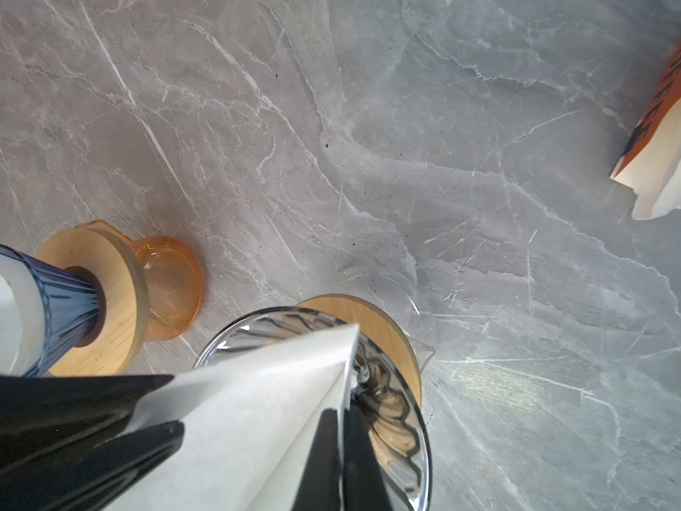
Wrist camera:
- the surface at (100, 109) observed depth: 380 millimeters
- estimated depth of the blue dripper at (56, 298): 214 millimeters
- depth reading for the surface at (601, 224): 255 millimeters
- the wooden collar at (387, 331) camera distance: 178 millimeters
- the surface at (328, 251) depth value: 313 millimeters
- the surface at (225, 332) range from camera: 140 millimeters
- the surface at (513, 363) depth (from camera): 275 millimeters
